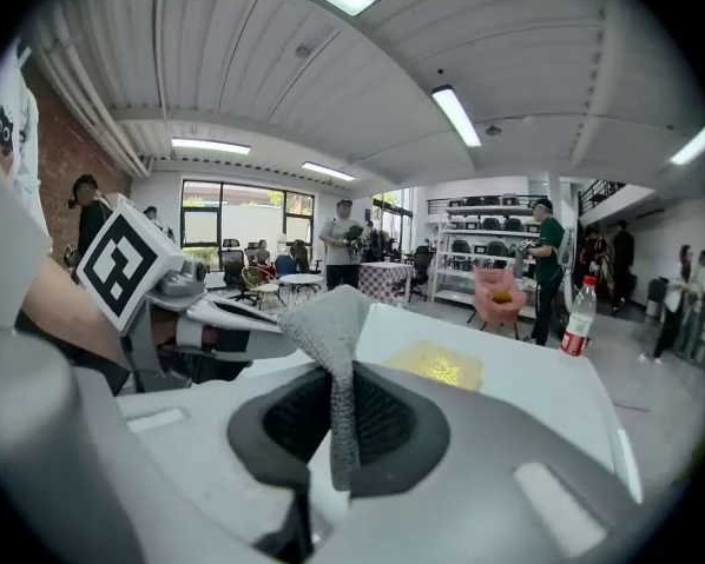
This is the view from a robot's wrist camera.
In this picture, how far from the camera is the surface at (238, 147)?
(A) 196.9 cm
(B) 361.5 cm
A
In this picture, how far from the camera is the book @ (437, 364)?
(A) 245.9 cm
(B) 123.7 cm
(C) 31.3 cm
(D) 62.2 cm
C
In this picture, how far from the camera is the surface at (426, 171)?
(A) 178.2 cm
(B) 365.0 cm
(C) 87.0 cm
B
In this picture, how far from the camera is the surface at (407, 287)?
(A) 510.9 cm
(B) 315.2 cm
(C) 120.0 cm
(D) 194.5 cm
B
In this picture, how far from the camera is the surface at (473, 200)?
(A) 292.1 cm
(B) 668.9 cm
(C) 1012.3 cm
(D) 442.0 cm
A
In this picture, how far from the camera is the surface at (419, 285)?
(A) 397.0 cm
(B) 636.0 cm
A
